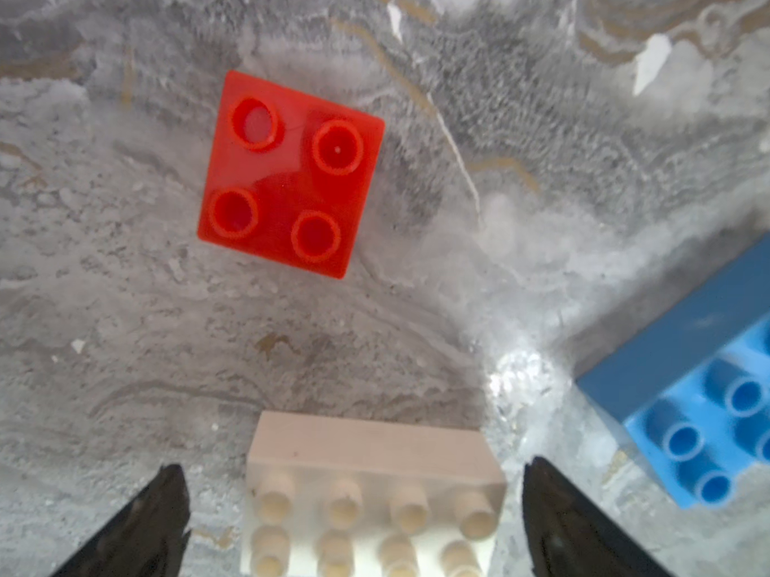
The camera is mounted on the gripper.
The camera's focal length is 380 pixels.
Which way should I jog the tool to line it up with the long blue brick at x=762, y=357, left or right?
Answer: Right
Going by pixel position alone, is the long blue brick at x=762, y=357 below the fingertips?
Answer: No
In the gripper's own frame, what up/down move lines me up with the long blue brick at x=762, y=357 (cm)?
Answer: Up 2.8 centimeters
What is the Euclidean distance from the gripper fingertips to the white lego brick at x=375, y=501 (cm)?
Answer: Roughly 0.7 centimeters
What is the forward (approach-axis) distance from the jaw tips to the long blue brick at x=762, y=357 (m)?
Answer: Roughly 0.009 meters
